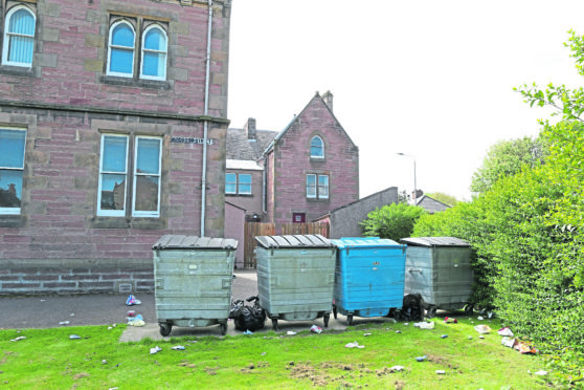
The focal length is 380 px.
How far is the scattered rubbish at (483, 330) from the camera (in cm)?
662.1
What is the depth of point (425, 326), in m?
6.912
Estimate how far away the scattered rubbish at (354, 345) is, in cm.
571.7
